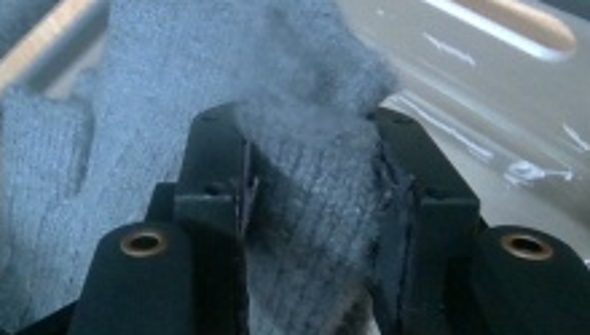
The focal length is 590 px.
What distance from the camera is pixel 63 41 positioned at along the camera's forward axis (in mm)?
204

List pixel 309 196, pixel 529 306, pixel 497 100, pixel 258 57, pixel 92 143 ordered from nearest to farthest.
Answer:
pixel 529 306 → pixel 309 196 → pixel 258 57 → pixel 92 143 → pixel 497 100

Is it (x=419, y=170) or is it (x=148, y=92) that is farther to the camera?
(x=148, y=92)

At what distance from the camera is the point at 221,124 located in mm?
96

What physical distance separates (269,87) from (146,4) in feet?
0.150

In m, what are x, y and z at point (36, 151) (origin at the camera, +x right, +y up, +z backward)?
(-0.065, 0.004, -0.141)

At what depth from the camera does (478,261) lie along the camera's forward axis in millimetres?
71

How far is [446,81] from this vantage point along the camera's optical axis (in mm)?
258

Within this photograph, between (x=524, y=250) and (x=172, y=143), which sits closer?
(x=524, y=250)

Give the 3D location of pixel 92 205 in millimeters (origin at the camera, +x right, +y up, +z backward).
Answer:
(-44, -8, -124)

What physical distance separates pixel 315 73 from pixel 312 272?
0.119 ft

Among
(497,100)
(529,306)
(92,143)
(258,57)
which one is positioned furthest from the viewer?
(497,100)

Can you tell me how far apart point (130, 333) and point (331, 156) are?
0.045 metres

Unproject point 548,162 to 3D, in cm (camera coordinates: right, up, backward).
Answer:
(10.0, 0.3, -24.2)

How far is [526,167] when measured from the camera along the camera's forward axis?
0.801ft

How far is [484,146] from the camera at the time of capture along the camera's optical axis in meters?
0.251

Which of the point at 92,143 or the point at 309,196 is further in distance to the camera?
the point at 92,143

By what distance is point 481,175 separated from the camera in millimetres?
247

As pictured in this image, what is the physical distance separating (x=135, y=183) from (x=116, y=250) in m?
0.054

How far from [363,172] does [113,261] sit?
0.134ft

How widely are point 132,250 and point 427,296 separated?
0.039 metres

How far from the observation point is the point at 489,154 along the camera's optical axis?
24.9 cm

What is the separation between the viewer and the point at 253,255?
3.66 inches
